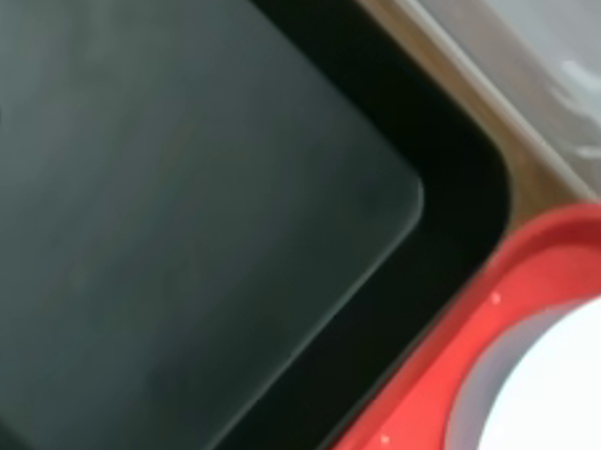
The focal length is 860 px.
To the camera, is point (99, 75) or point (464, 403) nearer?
point (99, 75)

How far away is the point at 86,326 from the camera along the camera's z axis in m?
0.262

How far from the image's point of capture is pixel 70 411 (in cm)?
26.2

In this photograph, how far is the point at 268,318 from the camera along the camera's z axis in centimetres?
27.7

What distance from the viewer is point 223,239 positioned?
272 millimetres

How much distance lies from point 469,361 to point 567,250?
0.165 ft

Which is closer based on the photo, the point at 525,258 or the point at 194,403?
the point at 194,403

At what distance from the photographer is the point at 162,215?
0.875ft

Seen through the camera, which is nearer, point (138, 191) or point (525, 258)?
point (138, 191)

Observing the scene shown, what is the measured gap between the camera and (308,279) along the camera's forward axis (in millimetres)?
280

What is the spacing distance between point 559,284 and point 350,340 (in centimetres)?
8.0

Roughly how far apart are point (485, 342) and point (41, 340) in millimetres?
146

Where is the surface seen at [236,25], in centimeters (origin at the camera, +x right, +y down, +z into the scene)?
(-2.1, -6.3, 27.0)

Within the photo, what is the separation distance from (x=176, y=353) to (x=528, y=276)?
0.121 meters

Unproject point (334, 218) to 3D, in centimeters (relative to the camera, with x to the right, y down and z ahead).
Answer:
(1.0, -0.2, 28.1)

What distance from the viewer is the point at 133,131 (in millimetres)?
264

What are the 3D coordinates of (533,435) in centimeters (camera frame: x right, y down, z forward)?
(7.5, 6.9, 29.2)

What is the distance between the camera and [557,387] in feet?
0.970

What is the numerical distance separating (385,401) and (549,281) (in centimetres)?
7.1

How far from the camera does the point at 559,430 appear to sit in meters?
0.296

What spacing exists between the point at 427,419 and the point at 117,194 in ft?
0.413
